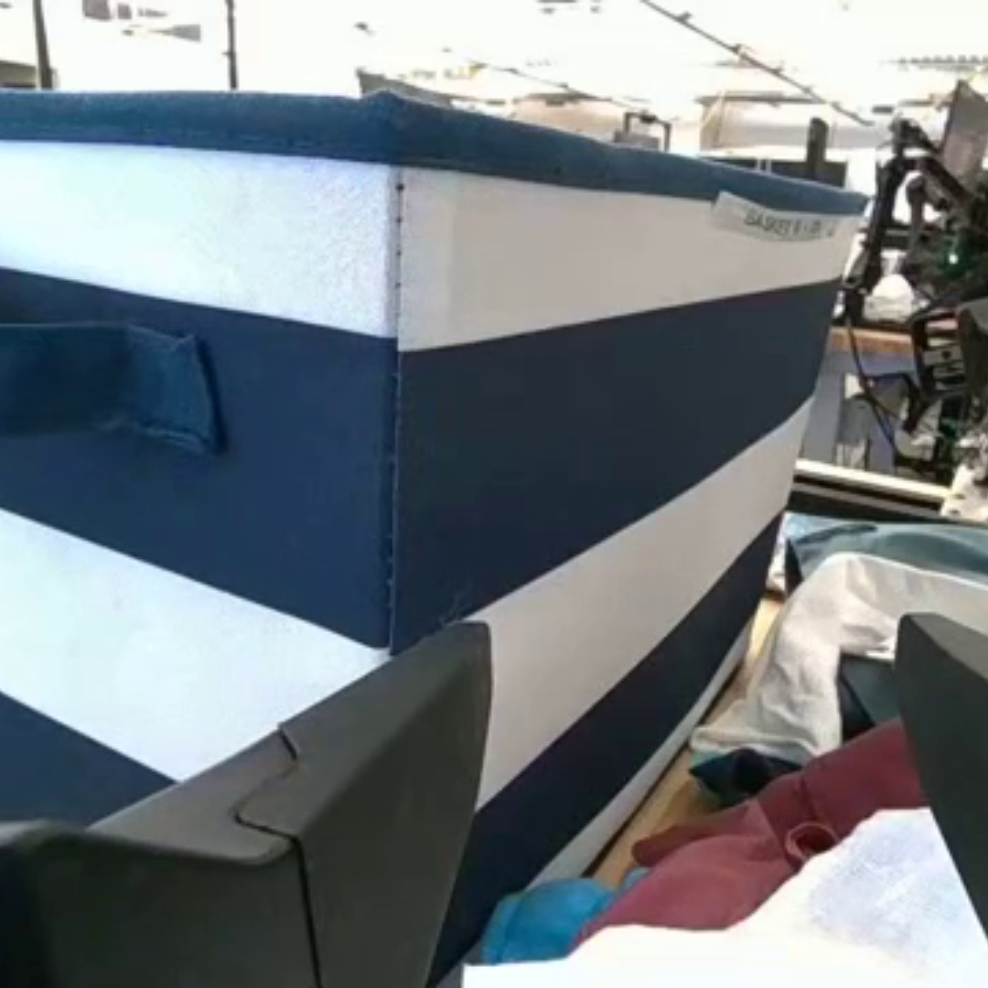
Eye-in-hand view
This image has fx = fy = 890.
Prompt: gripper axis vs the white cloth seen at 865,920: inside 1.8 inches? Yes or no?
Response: No

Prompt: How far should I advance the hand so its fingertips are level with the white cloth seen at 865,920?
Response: 2.2 inches

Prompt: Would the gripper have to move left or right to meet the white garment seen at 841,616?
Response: Right

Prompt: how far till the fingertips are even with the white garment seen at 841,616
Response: 11.6 inches

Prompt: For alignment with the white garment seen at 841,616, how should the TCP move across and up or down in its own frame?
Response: Right 3.9 inches, then down 5.7 inches

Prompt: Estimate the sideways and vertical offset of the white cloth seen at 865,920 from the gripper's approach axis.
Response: Right 1.8 inches, then down 3.9 inches

